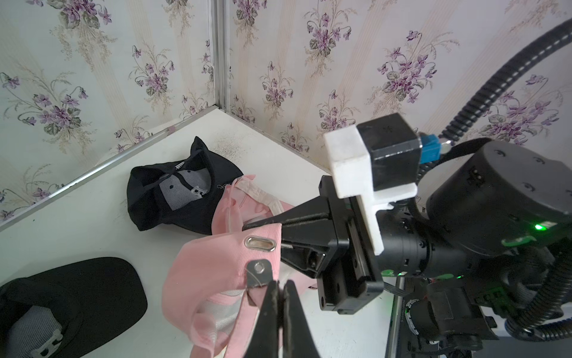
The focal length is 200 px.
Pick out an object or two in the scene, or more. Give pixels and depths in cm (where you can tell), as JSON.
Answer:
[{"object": "thin pink fabric strap", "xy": [240, 325]}, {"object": "oval silver metal eyelet", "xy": [259, 243], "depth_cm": 16.2}, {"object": "flat silver metal clasp buckle", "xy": [258, 271], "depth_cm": 15.0}]

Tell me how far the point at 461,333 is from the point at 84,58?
80.5 cm

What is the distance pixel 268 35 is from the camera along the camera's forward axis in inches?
22.50

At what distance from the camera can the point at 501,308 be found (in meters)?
0.167

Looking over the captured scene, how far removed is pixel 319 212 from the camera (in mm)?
171

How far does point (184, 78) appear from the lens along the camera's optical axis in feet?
2.034

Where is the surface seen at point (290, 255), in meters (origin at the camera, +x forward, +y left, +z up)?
(0.189, -0.008, -0.070)

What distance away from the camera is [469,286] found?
185mm

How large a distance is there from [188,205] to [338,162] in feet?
1.370

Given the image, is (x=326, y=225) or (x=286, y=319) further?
(x=326, y=225)

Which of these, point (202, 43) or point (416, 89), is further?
point (202, 43)

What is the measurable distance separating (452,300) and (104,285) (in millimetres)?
566

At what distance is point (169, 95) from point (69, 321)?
0.533 m

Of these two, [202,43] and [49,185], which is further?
[202,43]

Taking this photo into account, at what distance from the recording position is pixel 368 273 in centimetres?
14.3

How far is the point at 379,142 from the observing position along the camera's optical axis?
0.105 m

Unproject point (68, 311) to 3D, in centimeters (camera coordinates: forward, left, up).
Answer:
(29.6, 31.8, -18.7)

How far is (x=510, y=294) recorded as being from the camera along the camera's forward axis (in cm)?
16.1
